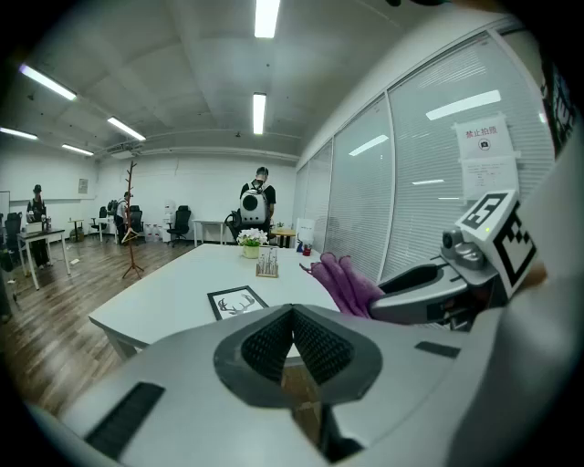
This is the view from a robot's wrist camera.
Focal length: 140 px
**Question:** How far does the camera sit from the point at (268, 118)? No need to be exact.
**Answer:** approx. 3.0m

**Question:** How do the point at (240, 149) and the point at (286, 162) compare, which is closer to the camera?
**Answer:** the point at (240, 149)

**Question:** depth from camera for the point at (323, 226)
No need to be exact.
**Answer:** approx. 2.1m

